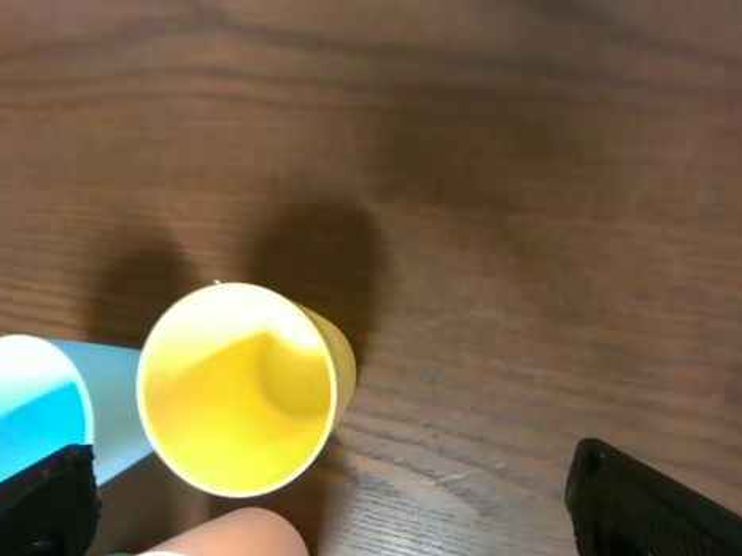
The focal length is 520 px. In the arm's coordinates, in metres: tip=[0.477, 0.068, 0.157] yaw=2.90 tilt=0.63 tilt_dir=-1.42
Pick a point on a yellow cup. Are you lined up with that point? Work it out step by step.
Yellow cup: pixel (248, 362)
Where the gripper would land if lowered straight down: (407, 394)
Error right in the image: about -0.079 m
Error up in the image: about 0.015 m
Image right, in the arm's axes = (cos(yaw), sin(yaw)) = (cos(2.90), sin(2.90)) = (-0.971, 0.239)
Image up, in the arm's axes = (-sin(yaw), cos(yaw)) = (-0.239, -0.971)
Move = error right * image right + error up * image up = -0.079 * (-0.971, 0.239) + 0.015 * (-0.239, -0.971) = (0.073, -0.033) m
Target = tip + move = (0.477, 0.068) + (0.073, -0.033) = (0.550, 0.035) m
Length of the move = sqrt(0.073^2 + (-0.033)^2) = 0.080 m
Lined up (within 0.02 m)? 0.080 >= 0.02, so no
